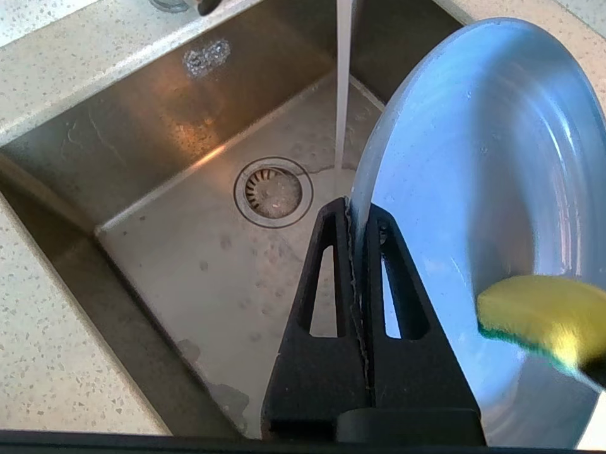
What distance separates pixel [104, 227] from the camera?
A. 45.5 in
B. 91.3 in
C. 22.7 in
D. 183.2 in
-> C.
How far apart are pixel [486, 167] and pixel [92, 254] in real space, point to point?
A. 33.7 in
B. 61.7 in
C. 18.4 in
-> C.
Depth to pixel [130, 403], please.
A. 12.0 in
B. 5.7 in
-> A.
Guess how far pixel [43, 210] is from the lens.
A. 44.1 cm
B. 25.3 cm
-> A.
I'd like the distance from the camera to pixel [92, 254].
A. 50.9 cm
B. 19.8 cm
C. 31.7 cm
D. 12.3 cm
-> A.
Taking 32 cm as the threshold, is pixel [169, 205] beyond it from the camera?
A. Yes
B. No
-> A.
